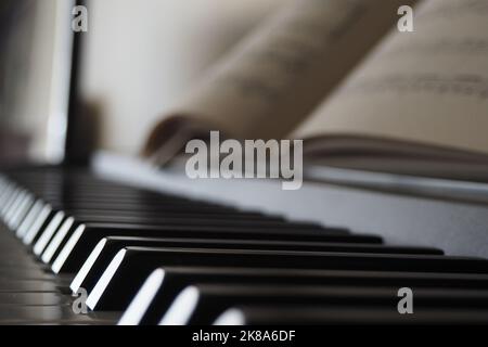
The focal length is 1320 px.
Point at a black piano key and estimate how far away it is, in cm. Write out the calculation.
Location: (119, 243)
Endpoints: (87, 259), (435, 249)
Apparent size = sqrt((435 - 87)^2 + (259 - 249)^2) = 348 px
Physical size ≈ 8.3 cm
Depth = focal length * physical size / apparent size = 1320 * 8.3 / 348 = 31.5 cm
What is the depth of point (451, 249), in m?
0.32
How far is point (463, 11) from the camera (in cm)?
39.1
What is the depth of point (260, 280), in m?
0.27
